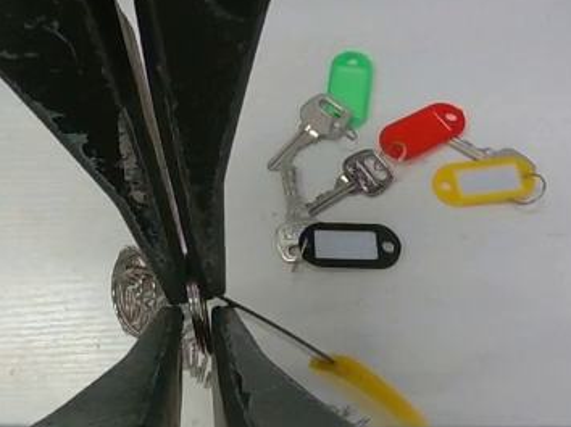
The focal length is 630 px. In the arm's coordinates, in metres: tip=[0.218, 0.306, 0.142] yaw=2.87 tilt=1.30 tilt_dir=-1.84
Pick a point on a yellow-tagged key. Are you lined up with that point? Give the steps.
Yellow-tagged key: pixel (492, 181)
Spot straight below the gripper: (196, 319)
Gap right in the image ≈ 0.142 m
Gap up in the image ≈ 0.107 m
Image right, in the arm's axes = (cos(yaw), sin(yaw)) = (cos(2.87), sin(2.87)) = (-0.963, 0.268)
Image up, in the arm's axes = (-sin(yaw), cos(yaw)) = (-0.268, -0.963)
Move = gap right * image right + gap up * image up = 0.142 * (-0.963, 0.268) + 0.107 * (-0.268, -0.963) = (-0.165, -0.065) m
New position = tip + move = (0.218, 0.306) + (-0.165, -0.065) = (0.053, 0.241) m
Length of the move = sqrt((-0.165)^2 + (-0.065)^2) = 0.177 m
Lined up (within 0.02 m)? 0.177 >= 0.02, so no
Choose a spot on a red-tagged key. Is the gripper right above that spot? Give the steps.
Red-tagged key: pixel (415, 134)
Spot straight below the gripper: (196, 319)
Gap right in the image ≈ 0.107 m
Gap up in the image ≈ 0.134 m
Image right, in the arm's axes = (cos(yaw), sin(yaw)) = (cos(2.87), sin(2.87)) = (-0.963, 0.268)
Image up, in the arm's axes = (-sin(yaw), cos(yaw)) = (-0.268, -0.963)
Move = gap right * image right + gap up * image up = 0.107 * (-0.963, 0.268) + 0.134 * (-0.268, -0.963) = (-0.139, -0.100) m
New position = tip + move = (0.218, 0.306) + (-0.139, -0.100) = (0.079, 0.206) m
Length of the move = sqrt((-0.139)^2 + (-0.100)^2) = 0.171 m
Lined up (within 0.02 m)? 0.171 >= 0.02, so no
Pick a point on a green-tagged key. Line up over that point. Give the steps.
Green-tagged key: pixel (350, 84)
Spot straight below the gripper: (196, 319)
Gap right in the image ≈ 0.078 m
Gap up in the image ≈ 0.165 m
Image right, in the arm's axes = (cos(yaw), sin(yaw)) = (cos(2.87), sin(2.87)) = (-0.963, 0.268)
Image up, in the arm's axes = (-sin(yaw), cos(yaw)) = (-0.268, -0.963)
Move = gap right * image right + gap up * image up = 0.078 * (-0.963, 0.268) + 0.165 * (-0.268, -0.963) = (-0.119, -0.138) m
New position = tip + move = (0.218, 0.306) + (-0.119, -0.138) = (0.099, 0.168) m
Length of the move = sqrt((-0.119)^2 + (-0.138)^2) = 0.182 m
Lined up before the move (within 0.02 m)? 0.182 >= 0.02, so no
